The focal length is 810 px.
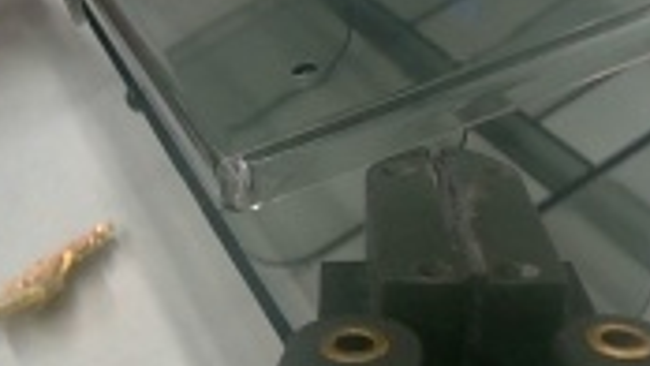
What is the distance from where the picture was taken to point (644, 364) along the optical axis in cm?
6.8

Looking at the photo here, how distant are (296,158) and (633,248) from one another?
57mm

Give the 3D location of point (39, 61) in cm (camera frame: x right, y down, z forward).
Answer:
(-10.1, -4.3, 29.8)

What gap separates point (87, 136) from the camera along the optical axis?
0.251 meters

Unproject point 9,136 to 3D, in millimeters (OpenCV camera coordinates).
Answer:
(-100, -15, 266)

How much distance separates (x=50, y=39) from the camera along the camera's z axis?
0.306 m

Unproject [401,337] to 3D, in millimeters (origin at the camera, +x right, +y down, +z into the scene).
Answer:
(7, 14, 73)

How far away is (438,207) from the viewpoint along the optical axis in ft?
0.297

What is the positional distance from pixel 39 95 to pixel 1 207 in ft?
0.182

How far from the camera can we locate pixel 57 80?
0.283 metres

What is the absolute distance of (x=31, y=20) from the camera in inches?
12.78

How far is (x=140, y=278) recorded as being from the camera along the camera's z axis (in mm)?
197

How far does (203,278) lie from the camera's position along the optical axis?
0.190 meters

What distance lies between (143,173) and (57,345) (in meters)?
0.056

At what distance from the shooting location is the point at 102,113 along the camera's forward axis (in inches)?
10.14
